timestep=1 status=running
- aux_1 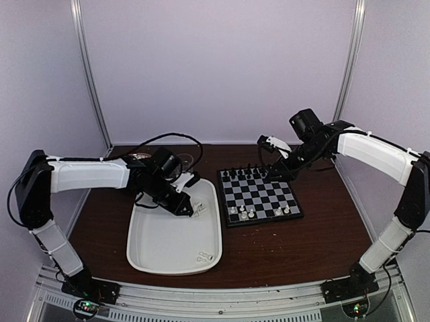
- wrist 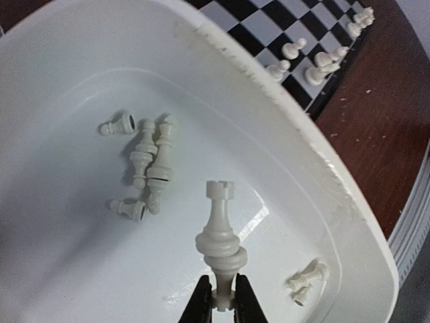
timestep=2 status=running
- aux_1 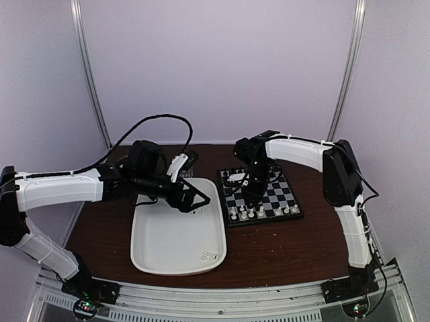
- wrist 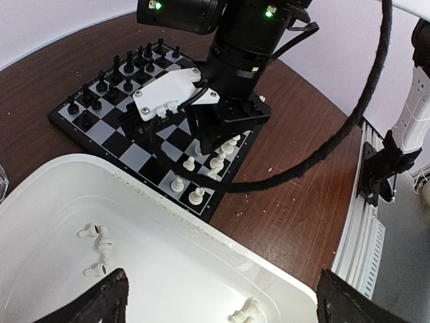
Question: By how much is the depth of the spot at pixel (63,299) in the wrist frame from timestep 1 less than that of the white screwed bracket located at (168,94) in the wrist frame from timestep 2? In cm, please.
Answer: 6.4 cm

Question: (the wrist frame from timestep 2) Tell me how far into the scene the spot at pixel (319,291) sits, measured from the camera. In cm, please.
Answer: 8.9 cm

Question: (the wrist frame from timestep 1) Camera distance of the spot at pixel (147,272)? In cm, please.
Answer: 15.4 cm

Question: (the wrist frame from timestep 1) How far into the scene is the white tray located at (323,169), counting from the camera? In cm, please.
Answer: 11.7 cm

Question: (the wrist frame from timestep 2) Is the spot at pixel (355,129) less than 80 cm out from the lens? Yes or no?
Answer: yes

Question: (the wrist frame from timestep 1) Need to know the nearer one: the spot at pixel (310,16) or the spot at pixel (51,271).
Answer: the spot at pixel (51,271)

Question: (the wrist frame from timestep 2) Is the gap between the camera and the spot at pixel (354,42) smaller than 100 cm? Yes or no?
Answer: yes

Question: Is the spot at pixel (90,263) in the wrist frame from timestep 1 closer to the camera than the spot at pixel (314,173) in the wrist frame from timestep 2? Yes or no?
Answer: yes

